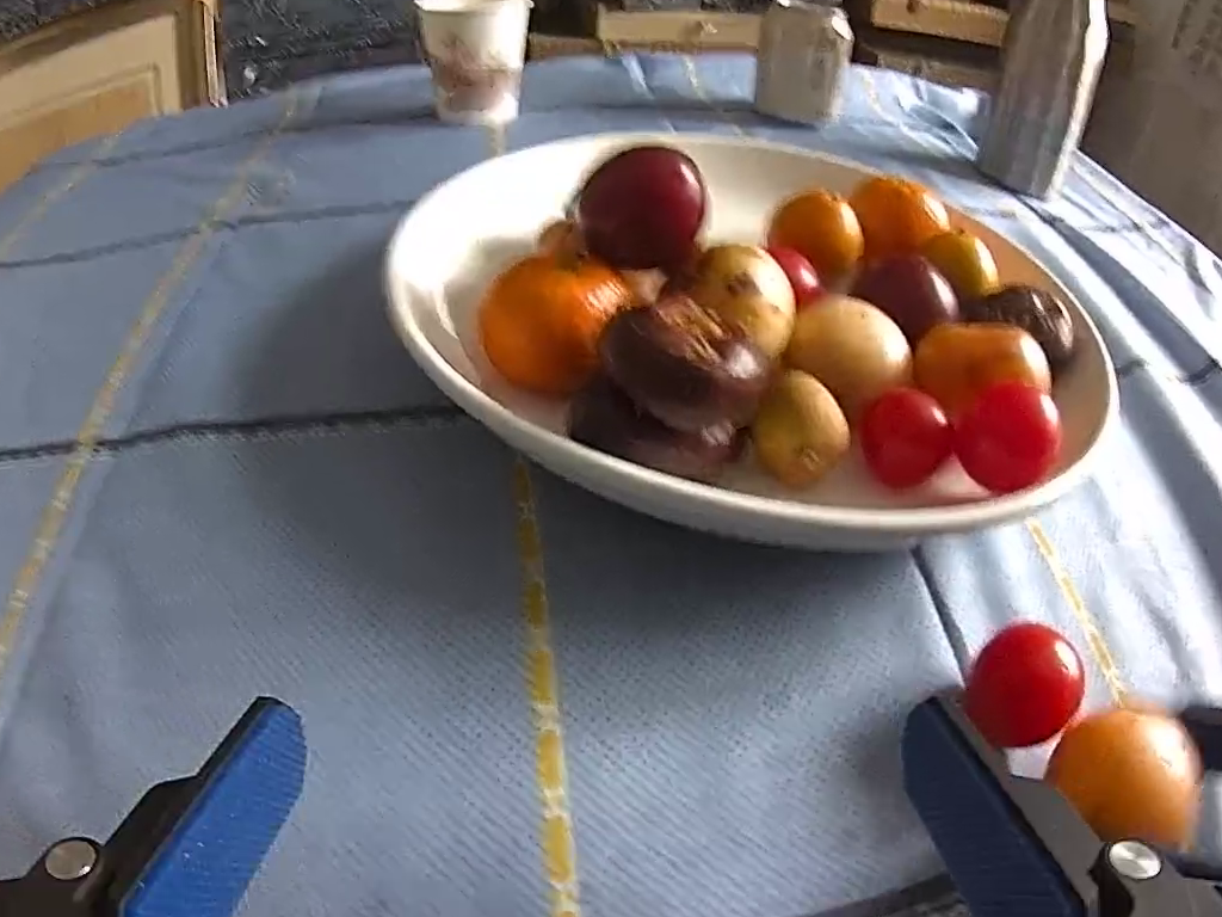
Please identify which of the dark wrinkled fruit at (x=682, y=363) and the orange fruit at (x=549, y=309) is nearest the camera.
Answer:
dark wrinkled fruit
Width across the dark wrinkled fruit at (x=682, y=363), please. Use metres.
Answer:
0.038
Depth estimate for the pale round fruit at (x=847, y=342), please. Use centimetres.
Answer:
20.3
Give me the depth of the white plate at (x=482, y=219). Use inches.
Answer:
10.8
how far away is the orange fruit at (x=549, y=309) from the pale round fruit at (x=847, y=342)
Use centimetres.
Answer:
8.7
